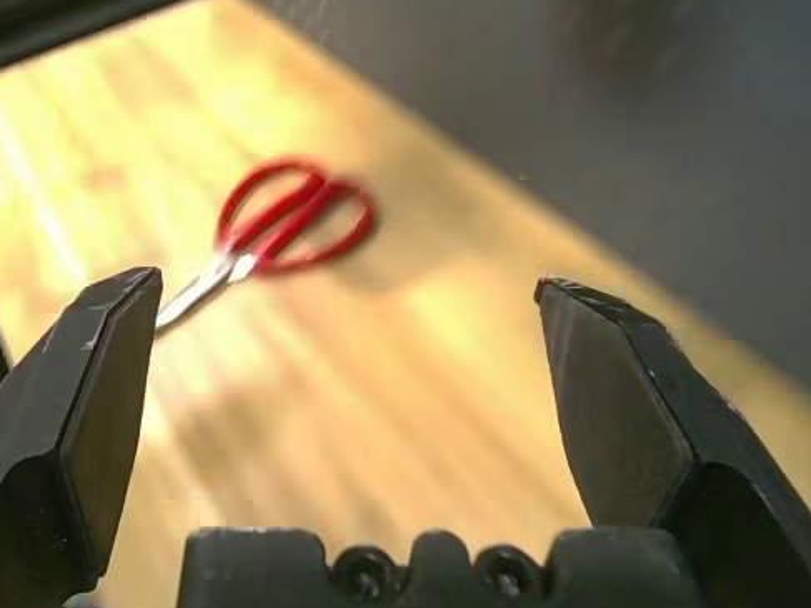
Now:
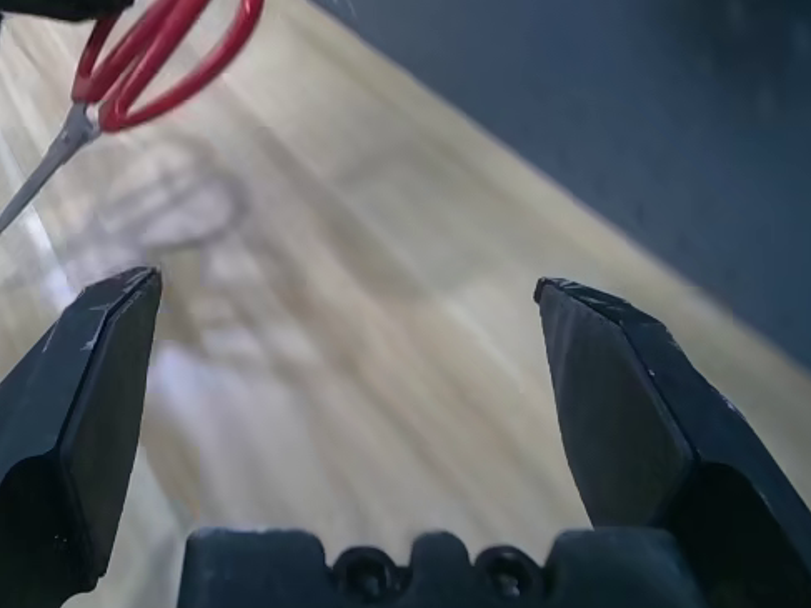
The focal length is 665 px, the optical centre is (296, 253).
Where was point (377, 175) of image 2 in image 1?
[358, 187]
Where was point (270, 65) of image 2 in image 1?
[261, 92]
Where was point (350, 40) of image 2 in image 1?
[331, 63]
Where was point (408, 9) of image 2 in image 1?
[379, 33]
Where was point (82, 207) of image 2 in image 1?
[105, 235]
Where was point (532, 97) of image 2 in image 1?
[489, 108]
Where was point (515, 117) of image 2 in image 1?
[477, 125]
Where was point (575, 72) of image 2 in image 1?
[521, 86]
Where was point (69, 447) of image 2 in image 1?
on the gripper
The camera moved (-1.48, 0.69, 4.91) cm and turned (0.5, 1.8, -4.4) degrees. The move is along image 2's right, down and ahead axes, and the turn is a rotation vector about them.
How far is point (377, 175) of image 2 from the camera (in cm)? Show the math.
Match in image 1: (358, 187)
Lens distortion: small
Without the rotation = (358, 187) rotated by (-0.5, -1.8, 4.4) degrees = (342, 197)
Shift in x = 342 - 377 = -35 px
Pixels from centre = 342 - 296 = 46 px
Depth = (focal length * move right - pixels from centre * move ahead) / shift = (665 * (-1.48) - 46 * 4.91) / (-35) = (-984.2 - 225.86) / (-35) = -1210.06 / (-35) = 34.6 cm
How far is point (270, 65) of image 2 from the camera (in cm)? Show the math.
Match in image 1: (261, 92)
Lens distortion: small
Without the rotation = (261, 92) rotated by (-0.5, -1.8, 4.4) degrees = (252, 95)
Shift in y = 95 - 65 = 30 px
Pixels from centre = 95 - 253 = -158 px
Depth = (focal length * move down - pixels from centre * move ahead) / shift = (665 * 0.69 - (-158) * 4.91) / 30 = (458.85 - (-775.78)) / 30 = 1234.63 / 30 = 41.2 cm
